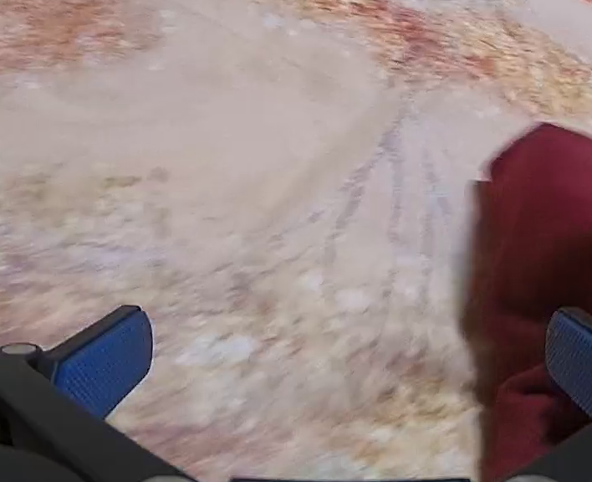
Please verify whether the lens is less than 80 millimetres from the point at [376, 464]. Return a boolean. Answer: false
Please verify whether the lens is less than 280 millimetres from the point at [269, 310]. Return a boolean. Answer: true
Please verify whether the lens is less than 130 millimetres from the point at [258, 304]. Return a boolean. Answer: false
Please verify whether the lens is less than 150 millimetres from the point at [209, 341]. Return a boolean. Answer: false
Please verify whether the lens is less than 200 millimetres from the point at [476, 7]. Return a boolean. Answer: false
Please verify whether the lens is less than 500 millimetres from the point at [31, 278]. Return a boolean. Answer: true
